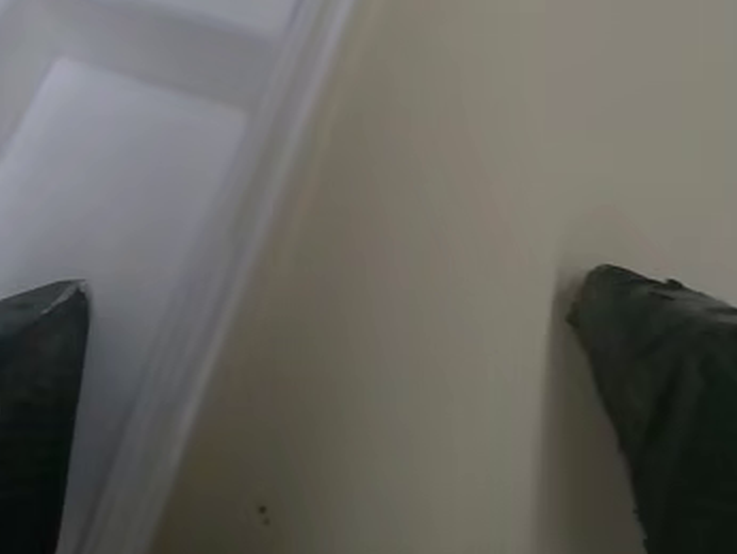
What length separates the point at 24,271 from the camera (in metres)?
0.103

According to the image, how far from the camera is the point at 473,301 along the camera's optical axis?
0.112 m

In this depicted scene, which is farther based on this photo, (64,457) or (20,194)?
(20,194)

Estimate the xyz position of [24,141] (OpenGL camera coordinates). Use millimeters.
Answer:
(-48, 19, -112)

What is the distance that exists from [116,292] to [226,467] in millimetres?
26

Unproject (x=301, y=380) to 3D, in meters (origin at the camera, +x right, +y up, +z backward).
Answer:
(-0.008, -0.013, -0.105)

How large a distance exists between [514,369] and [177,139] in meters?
0.054

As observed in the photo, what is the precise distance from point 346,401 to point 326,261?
0.019m

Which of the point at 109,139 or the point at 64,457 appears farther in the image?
the point at 109,139

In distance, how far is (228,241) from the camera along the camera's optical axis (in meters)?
0.106

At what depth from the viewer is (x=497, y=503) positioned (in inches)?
4.06

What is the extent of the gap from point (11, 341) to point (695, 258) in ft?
0.288

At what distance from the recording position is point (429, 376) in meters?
0.107

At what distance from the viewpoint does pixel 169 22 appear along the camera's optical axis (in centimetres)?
11.6

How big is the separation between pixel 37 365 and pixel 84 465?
0.87 inches

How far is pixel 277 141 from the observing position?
11.3 centimetres

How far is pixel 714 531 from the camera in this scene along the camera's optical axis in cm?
7.9

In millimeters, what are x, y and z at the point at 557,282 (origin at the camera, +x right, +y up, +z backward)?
(25, -1, -114)

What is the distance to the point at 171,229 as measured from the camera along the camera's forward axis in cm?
10.8

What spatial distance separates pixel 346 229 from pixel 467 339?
0.070 feet

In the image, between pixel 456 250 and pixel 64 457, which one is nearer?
pixel 64 457
